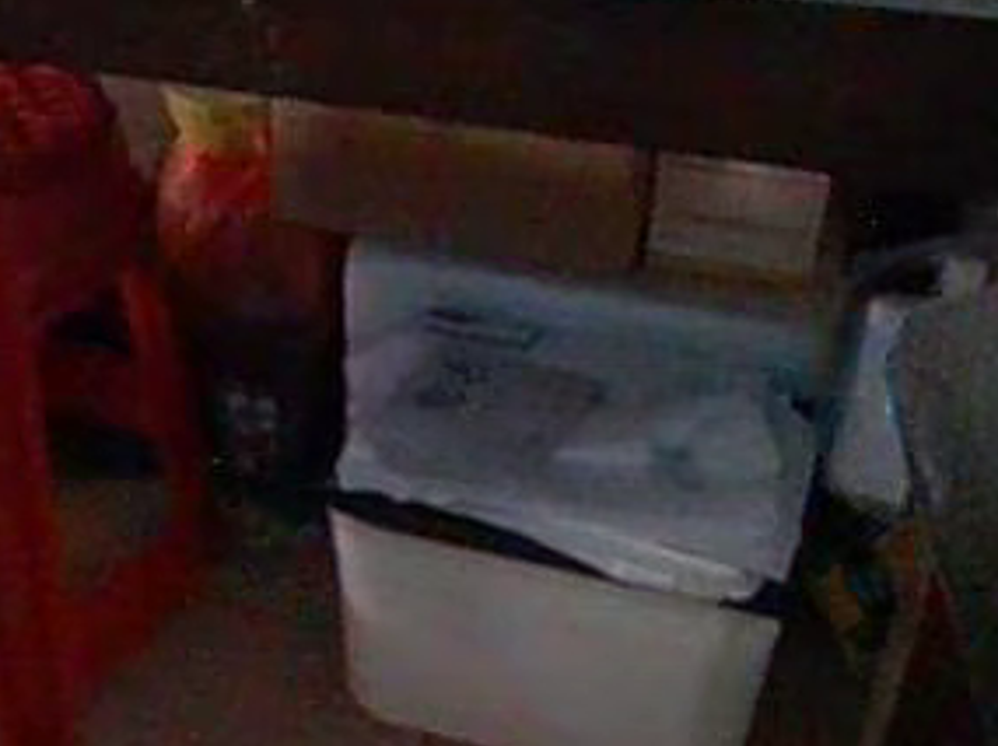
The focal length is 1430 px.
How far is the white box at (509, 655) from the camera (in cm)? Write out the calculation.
Physical span ≈ 28.7 cm
Edges: (346, 616), (751, 714)
Apparent span = √((751 − 346)² + (714 − 616)²) = 417 px
Distance = focal length × physical span / apparent span = 1430 × 28.7 / 417 = 98.4 cm
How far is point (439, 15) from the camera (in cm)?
55.8
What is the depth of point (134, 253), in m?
1.01
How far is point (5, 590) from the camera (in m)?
0.97
